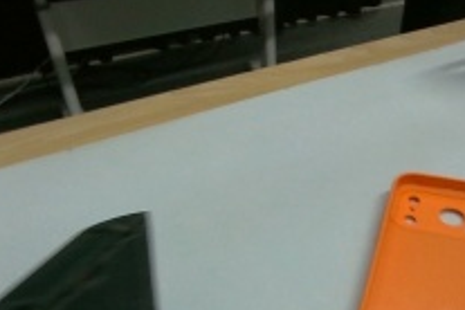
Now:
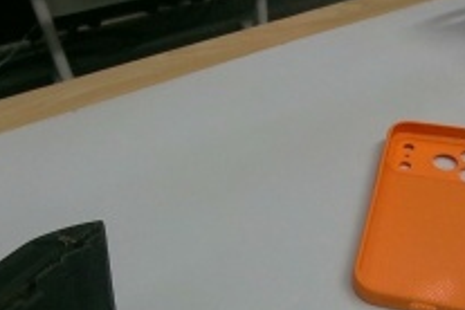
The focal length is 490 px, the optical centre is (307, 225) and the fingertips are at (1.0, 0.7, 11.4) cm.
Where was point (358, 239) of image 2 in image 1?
[358, 299]
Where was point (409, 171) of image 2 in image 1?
[415, 226]
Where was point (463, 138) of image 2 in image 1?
out of view
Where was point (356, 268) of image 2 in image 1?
out of view
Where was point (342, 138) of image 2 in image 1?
[345, 187]
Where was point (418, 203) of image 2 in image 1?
[424, 261]
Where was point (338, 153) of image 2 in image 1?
[340, 204]
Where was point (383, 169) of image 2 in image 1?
[386, 223]
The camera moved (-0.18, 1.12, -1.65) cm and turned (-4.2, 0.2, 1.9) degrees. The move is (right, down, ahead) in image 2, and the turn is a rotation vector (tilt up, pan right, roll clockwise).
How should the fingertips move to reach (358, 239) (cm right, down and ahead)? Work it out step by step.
In image 1: (358, 299)
Lens distortion: small
With the camera's turn undone = (358, 299) rotated by (4.2, -0.2, -1.9) degrees = (358, 261)
Parallax in y = 261 - 239 = 22 px
Pixels from centre = 261 - 225 = 36 px
Depth = (focal length · move down - pixels from centre · move ahead) / parallax = (490 · 1.12 - 36 · (-1.65)) / 22 = (548.8 - (-59.4)) / 22 = 608.2 / 22 = 27.6 cm
Right of the camera = (x - centre x) · depth / focal length = (358 - 307) · 27.6 / 490 = 2.9 cm
Down from the camera = (y - centre y) · depth / focal length = (239 - 225) · 27.6 / 490 = 0.8 cm
From the fingertips = (right, down, depth) - fingertips = (2.9, 0.8, 27.6) - (1.0, 0.7, 11.4) = (1.9, 0.1, 16.2) cm
Would the fingertips close on that exact spot? no
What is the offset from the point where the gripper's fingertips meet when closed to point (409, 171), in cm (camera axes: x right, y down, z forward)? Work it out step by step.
In image 1: (415, 226)
Lens distortion: small
With the camera's turn undone = (415, 226) rotated by (4.2, -0.2, -1.9) degrees = (413, 186)
Parallax in y = 186 - 171 = 15 px
Pixels from centre = 186 - 225 = -39 px
Depth = (focal length · move down - pixels from centre · move ahead) / parallax = (490 · 1.12 - (-39) · (-1.65)) / 15 = (548.8 - 64.35) / 15 = 484.45 / 15 = 32.3 cm
Right of the camera = (x - centre x) · depth / focal length = (409 - 307) · 32.3 / 490 = 6.7 cm
Down from the camera = (y - centre y) · depth / focal length = (171 - 225) · 32.3 / 490 = -3.6 cm
From the fingertips = (right, down, depth) - fingertips = (6.7, -3.6, 32.3) - (1.0, 0.7, 11.4) = (5.7, -4.3, 20.9) cm
Would the fingertips close on that exact spot? no
